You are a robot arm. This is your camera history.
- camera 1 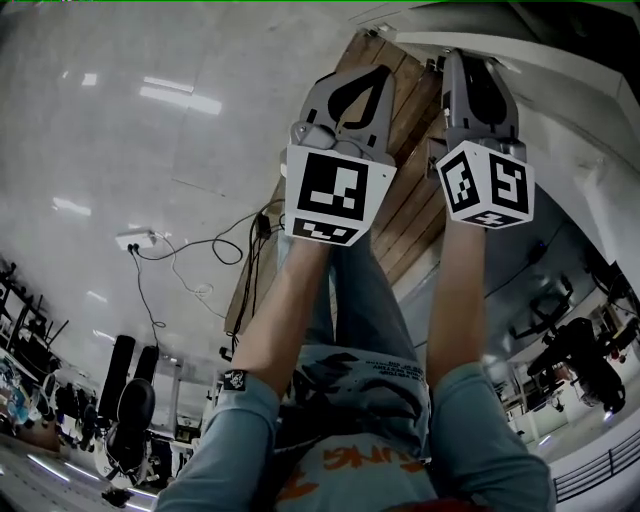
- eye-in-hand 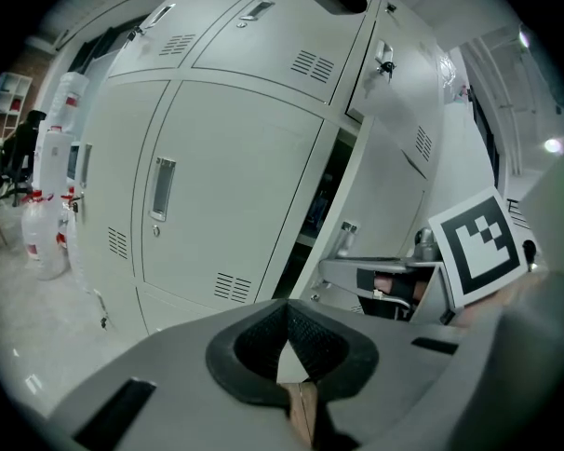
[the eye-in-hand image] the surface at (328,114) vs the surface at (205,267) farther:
the surface at (205,267)
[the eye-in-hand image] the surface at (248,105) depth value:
18.1 centimetres
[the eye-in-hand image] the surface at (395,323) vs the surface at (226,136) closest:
the surface at (395,323)
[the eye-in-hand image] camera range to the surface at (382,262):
10.7 centimetres
